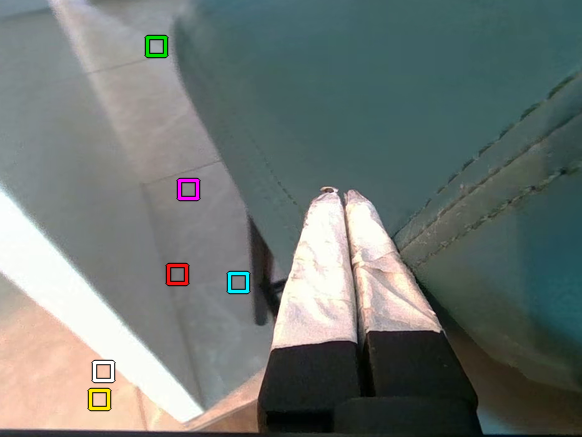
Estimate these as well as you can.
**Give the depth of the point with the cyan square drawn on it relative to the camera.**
869 mm

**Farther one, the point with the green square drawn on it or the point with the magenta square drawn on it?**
the point with the green square drawn on it

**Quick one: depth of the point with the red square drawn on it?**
889 mm

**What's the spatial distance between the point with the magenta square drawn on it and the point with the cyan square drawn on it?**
314 mm

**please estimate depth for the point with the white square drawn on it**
760 mm

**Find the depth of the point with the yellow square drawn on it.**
727 mm

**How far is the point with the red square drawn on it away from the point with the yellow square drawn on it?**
275 mm

